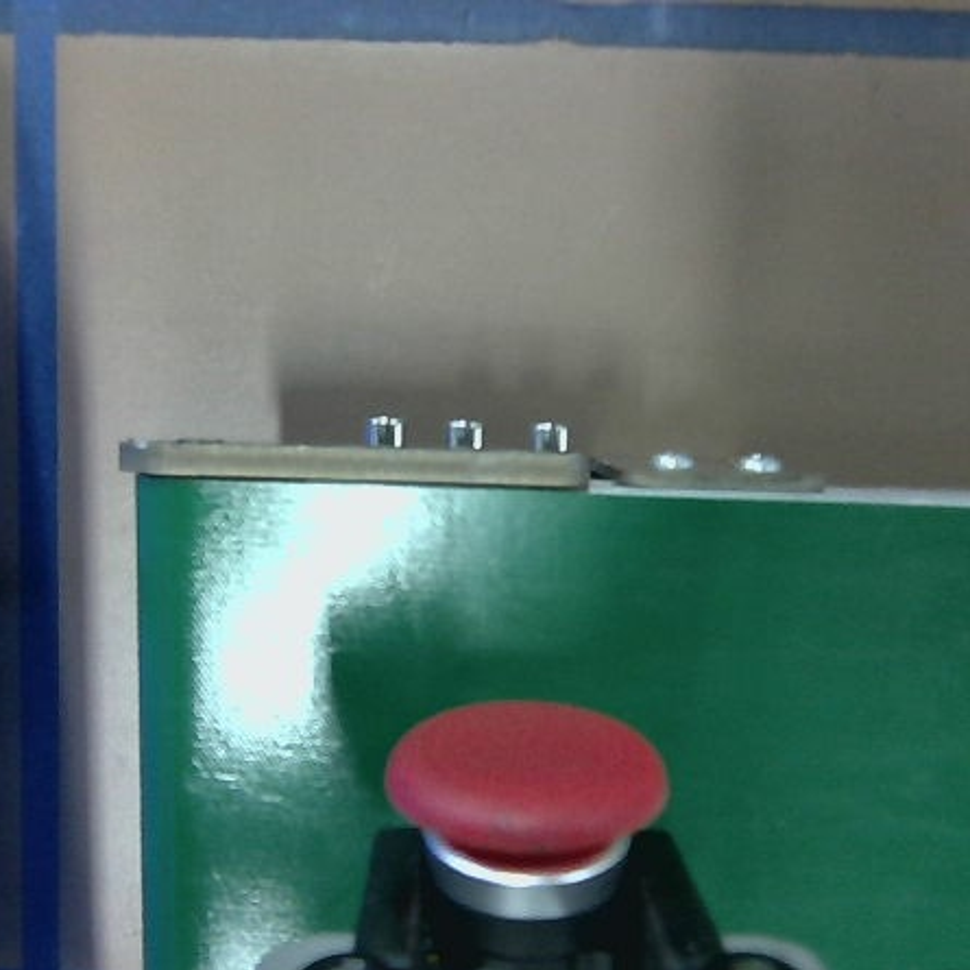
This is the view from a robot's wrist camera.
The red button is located 3 centimetres from the end effector's fingertips.
